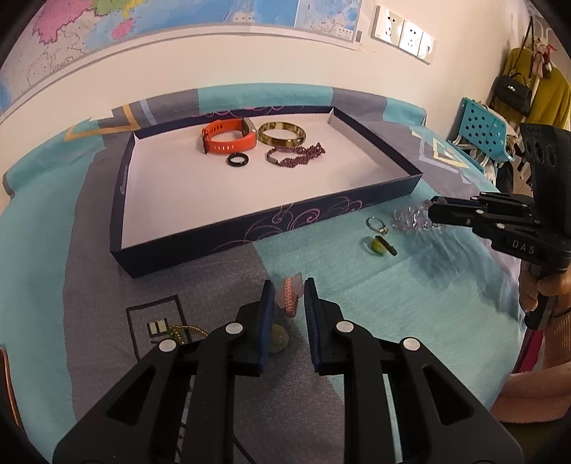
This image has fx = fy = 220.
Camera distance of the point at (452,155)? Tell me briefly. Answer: 0.368m, roughly.
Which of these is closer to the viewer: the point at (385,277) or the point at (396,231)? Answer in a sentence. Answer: The point at (385,277) is nearer.
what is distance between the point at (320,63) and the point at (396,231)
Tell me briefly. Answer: Around 0.346m, point to point.
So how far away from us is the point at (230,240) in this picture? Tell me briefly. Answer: 0.145m or so.
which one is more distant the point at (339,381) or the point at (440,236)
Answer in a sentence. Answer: That would be the point at (440,236).
